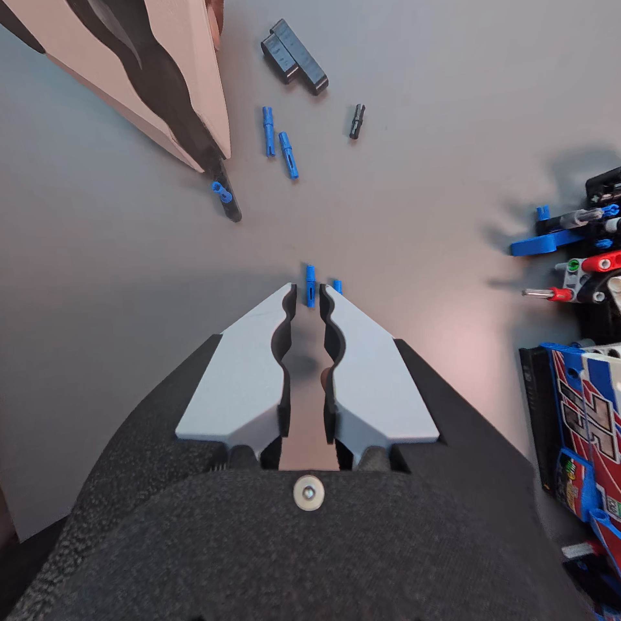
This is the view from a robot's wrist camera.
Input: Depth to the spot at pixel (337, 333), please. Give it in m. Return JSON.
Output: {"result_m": 0.099}
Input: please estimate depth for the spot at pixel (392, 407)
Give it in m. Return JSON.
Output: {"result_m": 0.070}
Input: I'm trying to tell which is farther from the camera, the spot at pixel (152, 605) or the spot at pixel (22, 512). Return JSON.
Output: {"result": "spot at pixel (22, 512)"}
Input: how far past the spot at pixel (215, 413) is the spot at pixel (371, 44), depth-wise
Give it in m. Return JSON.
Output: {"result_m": 0.073}
